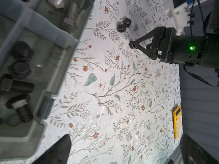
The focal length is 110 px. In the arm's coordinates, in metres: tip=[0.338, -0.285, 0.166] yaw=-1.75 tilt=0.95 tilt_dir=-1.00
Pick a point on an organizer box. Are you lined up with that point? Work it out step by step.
Organizer box: at (36, 141)
Going straight down, the gripper lands at: (63, 116)
Gap right in the image ≈ -0.044 m
Gap up in the image ≈ -0.016 m
Image right, in the arm's axes = (cos(yaw), sin(yaw)) = (cos(-1.75), sin(-1.75)) = (-0.178, -0.984)
Image up, in the arm's axes = (-sin(yaw), cos(yaw)) = (0.984, -0.178)
Move = gap right × image right + gap up × image up = -0.044 × (-0.178, -0.984) + (-0.016) × (0.984, -0.178) = (-0.008, 0.046) m
Target = tip + move = (0.338, -0.285) + (-0.008, 0.046) = (0.330, -0.239) m
Distance to move = √((-0.008)² + 0.046²) = 0.047 m
Lined up (within 0.02 m)? 0.047 ≥ 0.02, so no
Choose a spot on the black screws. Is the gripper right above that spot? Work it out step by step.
Black screws: at (21, 110)
Going straight down, the gripper lands at: (63, 116)
Gap right in the image ≈ -0.058 m
Gap up in the image ≈ 0.017 m
Image right, in the arm's axes = (cos(yaw), sin(yaw)) = (cos(-1.75), sin(-1.75)) = (-0.178, -0.984)
Image up, in the arm's axes = (-sin(yaw), cos(yaw)) = (0.984, -0.178)
Move = gap right × image right + gap up × image up = -0.058 × (-0.178, -0.984) + 0.017 × (0.984, -0.178) = (0.027, 0.054) m
Target = tip + move = (0.338, -0.285) + (0.027, 0.054) = (0.365, -0.231) m
Distance to move = √(0.027² + 0.054²) = 0.060 m
Lined up (within 0.02 m)? 0.060 ≥ 0.02, so no
